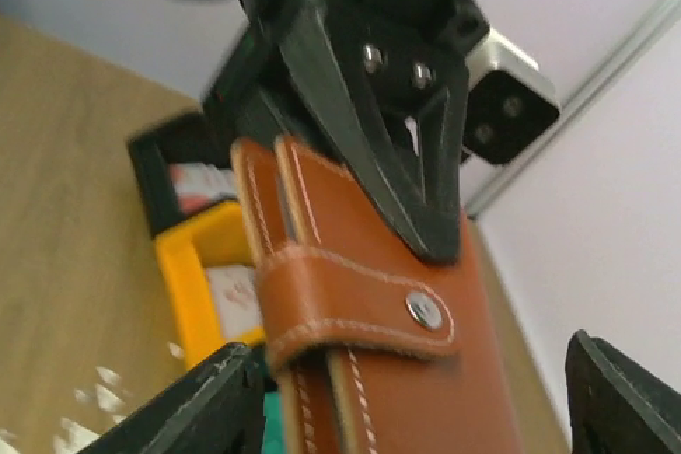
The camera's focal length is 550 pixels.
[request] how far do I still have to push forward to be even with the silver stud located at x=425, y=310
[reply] 2.9 cm.
